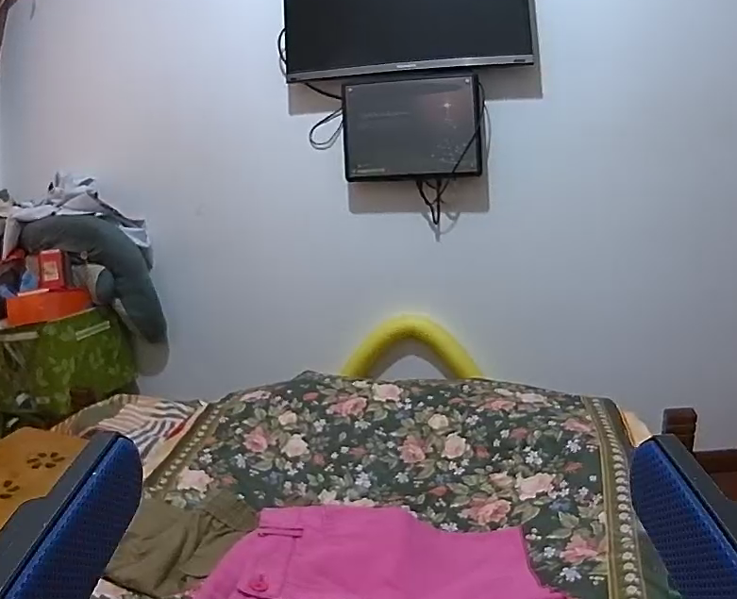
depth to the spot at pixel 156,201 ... 1.9 m.
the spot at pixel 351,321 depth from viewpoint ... 1.8 m.
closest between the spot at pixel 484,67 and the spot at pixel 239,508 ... The spot at pixel 239,508.
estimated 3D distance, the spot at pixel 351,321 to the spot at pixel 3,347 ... 1.1 m.
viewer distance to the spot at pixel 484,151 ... 1.6 m.
